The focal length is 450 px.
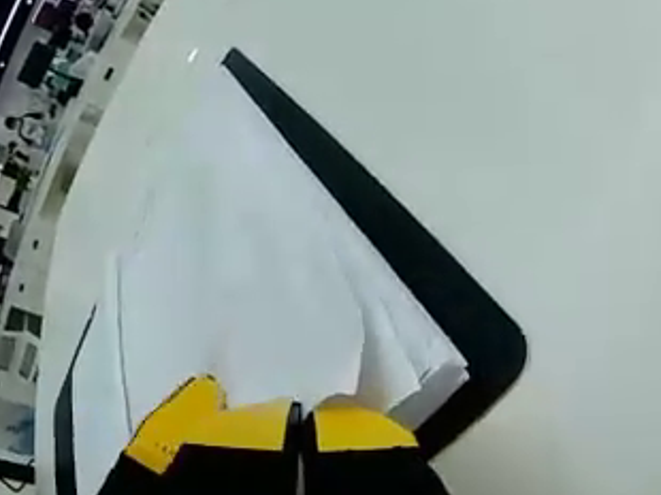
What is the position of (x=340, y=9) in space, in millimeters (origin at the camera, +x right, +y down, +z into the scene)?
(7, -128, 219)

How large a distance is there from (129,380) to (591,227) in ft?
0.870

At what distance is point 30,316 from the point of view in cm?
266.6

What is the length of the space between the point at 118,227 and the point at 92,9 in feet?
15.534

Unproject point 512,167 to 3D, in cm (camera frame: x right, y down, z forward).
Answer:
(5.2, -2.2, 11.8)

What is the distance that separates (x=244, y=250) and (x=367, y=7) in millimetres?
132

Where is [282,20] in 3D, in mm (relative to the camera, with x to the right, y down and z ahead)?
(-30, -152, 274)

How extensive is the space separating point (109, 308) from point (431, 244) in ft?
0.979

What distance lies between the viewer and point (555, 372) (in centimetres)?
9.4

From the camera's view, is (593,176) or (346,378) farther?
(346,378)

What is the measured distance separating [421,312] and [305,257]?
0.178 feet

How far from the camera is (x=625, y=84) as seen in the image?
0.095 meters

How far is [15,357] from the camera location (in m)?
2.625

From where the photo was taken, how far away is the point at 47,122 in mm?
4709

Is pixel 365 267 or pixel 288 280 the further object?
pixel 288 280

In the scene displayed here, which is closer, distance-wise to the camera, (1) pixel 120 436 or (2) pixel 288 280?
(2) pixel 288 280

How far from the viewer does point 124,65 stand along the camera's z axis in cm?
200.8

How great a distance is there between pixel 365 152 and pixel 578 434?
123mm

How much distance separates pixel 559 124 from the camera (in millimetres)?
109

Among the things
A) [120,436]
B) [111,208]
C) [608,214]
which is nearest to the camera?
[608,214]

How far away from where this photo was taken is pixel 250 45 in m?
0.304

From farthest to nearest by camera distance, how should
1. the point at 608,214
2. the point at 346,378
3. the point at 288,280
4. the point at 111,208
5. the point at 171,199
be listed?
the point at 111,208
the point at 171,199
the point at 288,280
the point at 346,378
the point at 608,214

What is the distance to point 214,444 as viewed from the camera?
0.085 metres
